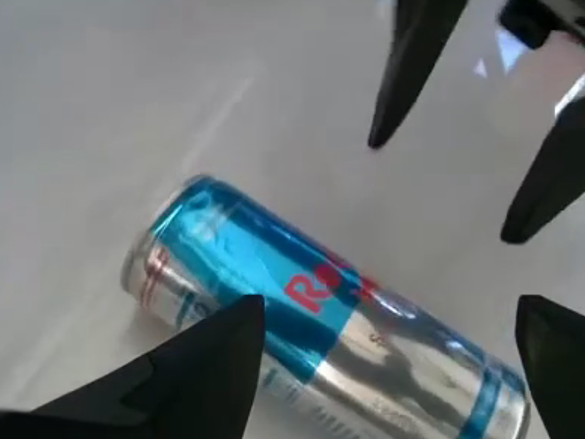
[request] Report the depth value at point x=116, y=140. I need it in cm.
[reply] ~24.4 cm
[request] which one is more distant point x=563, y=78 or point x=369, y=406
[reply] point x=563, y=78
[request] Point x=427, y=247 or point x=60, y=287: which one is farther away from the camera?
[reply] point x=427, y=247
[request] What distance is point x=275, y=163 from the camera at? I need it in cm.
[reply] ~26.2 cm
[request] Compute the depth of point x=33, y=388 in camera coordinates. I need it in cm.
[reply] ~17.5 cm
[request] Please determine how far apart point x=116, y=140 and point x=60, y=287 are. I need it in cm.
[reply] ~8.0 cm
